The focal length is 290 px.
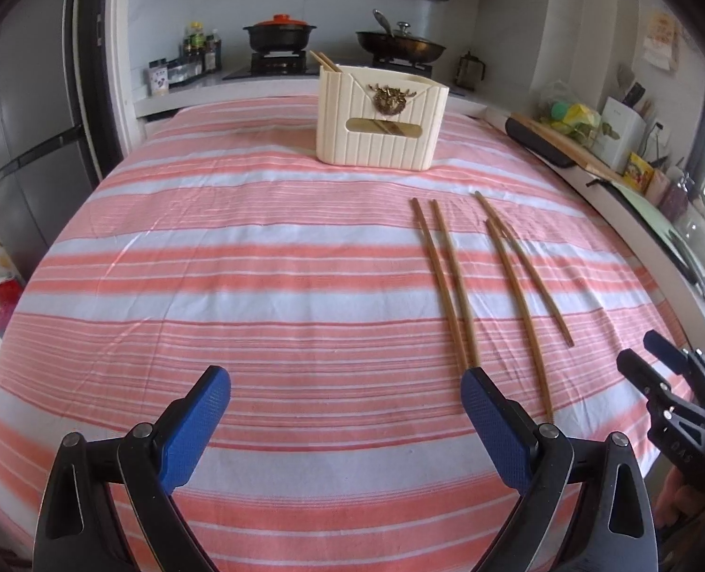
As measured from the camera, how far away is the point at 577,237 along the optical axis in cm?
32.6

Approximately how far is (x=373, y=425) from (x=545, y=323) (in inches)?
6.92

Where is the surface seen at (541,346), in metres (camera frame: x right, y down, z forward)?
(0.152, 0.048, 0.193)

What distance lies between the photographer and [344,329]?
0.188 m

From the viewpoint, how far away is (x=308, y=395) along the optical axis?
15.4 cm

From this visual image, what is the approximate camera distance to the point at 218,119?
47.7 cm

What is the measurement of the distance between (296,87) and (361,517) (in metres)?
0.807

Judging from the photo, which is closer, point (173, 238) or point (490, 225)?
point (173, 238)

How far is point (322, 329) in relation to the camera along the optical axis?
0.186 m

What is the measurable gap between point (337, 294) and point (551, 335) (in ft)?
0.599

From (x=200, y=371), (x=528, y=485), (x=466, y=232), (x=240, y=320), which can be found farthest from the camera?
(x=466, y=232)

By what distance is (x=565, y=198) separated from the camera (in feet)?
1.389

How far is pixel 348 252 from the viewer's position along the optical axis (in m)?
0.239

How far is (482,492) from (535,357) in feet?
0.365

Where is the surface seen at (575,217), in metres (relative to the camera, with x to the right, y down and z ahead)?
(0.375, -0.115, 0.370)

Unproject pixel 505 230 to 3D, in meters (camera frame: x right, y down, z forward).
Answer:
(0.175, -0.063, 0.294)

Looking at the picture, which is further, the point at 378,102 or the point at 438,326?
the point at 378,102

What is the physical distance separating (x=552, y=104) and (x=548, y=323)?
94.7 cm

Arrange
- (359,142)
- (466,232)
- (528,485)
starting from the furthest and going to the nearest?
(359,142) → (466,232) → (528,485)

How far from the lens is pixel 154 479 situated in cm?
4.4

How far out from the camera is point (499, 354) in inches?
7.27

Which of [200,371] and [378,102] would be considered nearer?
[200,371]

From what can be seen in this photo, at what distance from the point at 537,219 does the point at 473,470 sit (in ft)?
1.112
